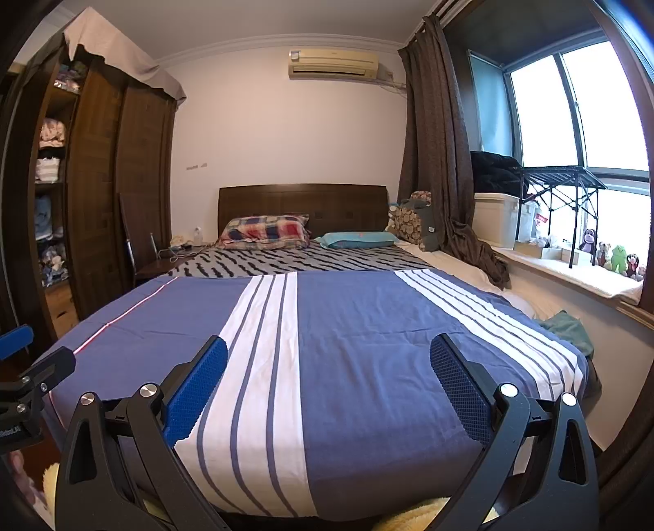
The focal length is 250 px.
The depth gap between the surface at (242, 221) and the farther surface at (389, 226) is 1.1 ft.
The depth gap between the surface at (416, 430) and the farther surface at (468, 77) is 3.6 ft.
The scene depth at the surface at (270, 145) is 6.6 ft.
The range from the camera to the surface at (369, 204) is 7.0 ft.
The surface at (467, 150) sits 4.2 ft from the camera.
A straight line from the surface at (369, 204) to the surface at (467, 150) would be 3.3 ft long.
